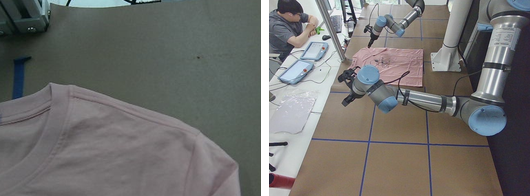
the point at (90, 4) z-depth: 50.0 cm
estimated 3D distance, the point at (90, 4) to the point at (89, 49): 18.2 cm
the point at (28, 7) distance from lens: 31.8 cm
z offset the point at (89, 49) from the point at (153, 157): 5.2 cm
